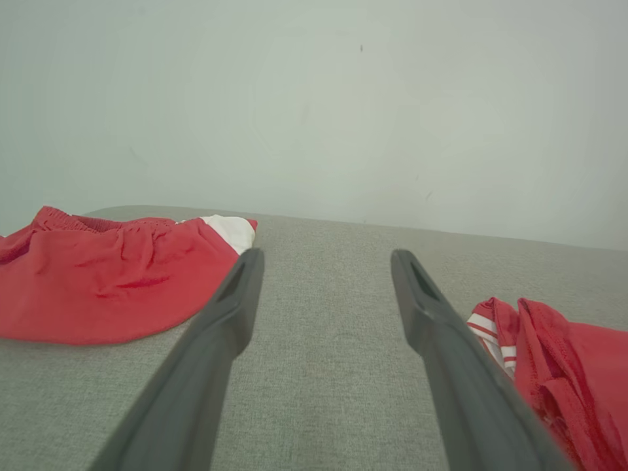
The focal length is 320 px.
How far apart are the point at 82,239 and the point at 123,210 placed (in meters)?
0.231

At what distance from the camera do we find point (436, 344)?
0.246 ft

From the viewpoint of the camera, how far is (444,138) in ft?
1.986

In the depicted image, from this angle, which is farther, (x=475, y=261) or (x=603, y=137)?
(x=603, y=137)

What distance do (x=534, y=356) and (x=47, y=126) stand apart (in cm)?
81.3

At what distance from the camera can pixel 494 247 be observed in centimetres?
45.4

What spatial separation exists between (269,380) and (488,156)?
60.7cm

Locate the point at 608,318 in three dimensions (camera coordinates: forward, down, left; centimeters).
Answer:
(31.6, 8.8, -31.0)

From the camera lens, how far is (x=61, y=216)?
0.996ft

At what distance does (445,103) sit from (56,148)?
0.743 metres

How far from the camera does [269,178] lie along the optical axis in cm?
63.3

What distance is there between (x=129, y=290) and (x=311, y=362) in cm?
17.0

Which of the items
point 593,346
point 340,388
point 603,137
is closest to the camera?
point 340,388

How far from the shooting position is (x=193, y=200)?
649mm

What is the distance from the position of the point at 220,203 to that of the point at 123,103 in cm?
24.4

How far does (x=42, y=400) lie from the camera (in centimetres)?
19.4

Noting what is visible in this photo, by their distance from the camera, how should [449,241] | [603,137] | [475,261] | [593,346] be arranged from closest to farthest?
[593,346]
[475,261]
[449,241]
[603,137]

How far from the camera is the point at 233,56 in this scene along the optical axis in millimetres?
547

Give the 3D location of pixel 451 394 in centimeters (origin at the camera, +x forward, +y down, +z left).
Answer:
(6.6, 3.4, -3.0)

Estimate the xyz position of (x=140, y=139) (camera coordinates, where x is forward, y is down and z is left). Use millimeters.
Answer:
(599, -182, 328)

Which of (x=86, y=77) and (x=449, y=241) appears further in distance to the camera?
(x=86, y=77)

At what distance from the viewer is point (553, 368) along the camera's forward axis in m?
0.214

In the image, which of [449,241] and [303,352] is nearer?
[303,352]
